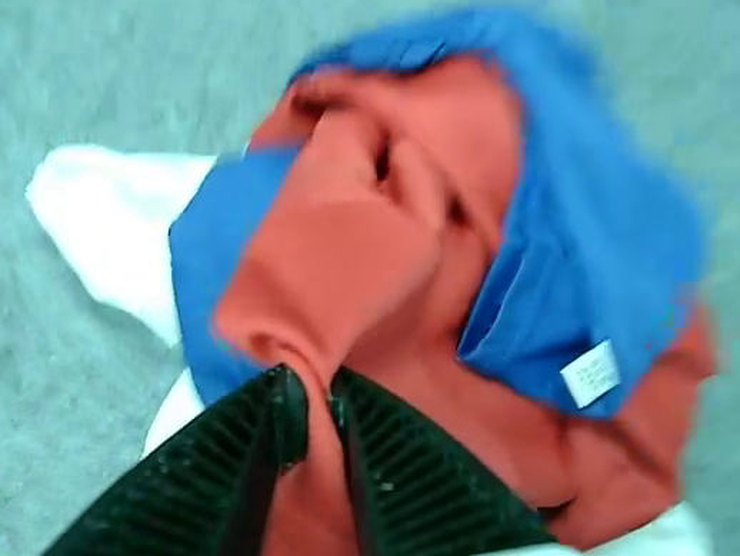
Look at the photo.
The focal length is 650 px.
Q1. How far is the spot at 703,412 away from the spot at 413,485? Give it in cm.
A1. 23 cm.

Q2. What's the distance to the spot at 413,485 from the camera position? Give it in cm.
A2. 9 cm.

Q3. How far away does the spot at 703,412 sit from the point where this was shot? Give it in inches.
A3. 11 in.

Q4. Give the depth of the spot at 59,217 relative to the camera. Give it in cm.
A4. 27 cm.

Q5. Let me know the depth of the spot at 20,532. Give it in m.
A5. 0.25 m.

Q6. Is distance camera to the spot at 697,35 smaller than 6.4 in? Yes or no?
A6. No.

